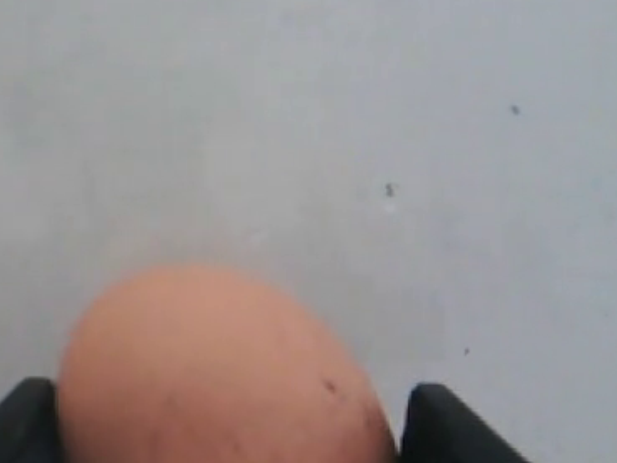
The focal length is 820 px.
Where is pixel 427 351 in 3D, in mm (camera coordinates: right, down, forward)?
(21, 22, 152)

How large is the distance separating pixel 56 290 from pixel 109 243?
1.2cm

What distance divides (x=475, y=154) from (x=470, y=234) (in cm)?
1.4

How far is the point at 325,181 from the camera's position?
5.70 inches

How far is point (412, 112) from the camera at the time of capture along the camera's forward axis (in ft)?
0.479

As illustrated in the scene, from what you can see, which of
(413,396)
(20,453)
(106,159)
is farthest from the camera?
(106,159)

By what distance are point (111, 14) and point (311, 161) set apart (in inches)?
1.65

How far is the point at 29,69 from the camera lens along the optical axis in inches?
5.25

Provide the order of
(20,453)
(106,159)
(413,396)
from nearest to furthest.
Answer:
(20,453)
(413,396)
(106,159)

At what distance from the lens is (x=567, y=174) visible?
6.00 inches

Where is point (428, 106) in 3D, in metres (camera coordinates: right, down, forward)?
(0.021, -0.022, 0.146)

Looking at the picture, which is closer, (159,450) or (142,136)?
(159,450)

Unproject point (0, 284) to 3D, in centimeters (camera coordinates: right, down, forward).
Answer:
(-5.2, 0.9, 13.7)

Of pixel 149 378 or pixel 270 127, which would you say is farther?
pixel 270 127

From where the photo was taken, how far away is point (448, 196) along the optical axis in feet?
0.489

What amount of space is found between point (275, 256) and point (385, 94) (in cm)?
3.4

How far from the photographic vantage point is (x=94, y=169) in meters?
0.137

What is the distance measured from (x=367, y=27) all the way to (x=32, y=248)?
6.9cm

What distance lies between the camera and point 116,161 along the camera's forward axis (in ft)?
0.452

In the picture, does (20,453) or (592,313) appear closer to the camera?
(20,453)

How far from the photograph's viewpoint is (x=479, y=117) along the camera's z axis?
0.486 feet

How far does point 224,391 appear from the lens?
0.099m

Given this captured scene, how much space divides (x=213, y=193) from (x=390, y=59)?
38mm
